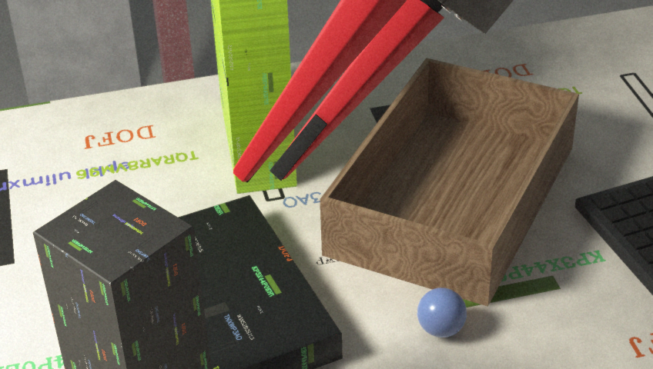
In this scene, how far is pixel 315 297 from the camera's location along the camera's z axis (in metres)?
0.985

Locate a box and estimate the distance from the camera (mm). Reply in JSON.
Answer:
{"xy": [257, 294], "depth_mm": 989}

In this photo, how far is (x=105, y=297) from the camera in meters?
0.735

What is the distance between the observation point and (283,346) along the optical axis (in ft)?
3.097

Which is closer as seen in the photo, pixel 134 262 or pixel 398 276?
pixel 134 262

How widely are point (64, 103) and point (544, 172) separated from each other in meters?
0.500

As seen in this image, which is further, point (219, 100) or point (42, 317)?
point (219, 100)

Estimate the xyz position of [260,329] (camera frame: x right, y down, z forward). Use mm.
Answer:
(-52, 114, 959)

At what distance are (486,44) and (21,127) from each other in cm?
49.9

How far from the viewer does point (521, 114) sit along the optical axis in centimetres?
117.5

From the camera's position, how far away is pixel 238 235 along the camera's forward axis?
3.432 ft

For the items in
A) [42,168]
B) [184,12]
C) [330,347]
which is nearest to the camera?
[330,347]

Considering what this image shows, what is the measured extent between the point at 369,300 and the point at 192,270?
27.8 cm

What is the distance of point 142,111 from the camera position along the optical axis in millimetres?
1245

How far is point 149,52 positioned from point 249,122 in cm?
186.5

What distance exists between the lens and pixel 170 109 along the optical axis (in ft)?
4.089

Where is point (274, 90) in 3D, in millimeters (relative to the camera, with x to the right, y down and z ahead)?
(-45, -83, 1072)

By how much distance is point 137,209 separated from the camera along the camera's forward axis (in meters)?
0.773
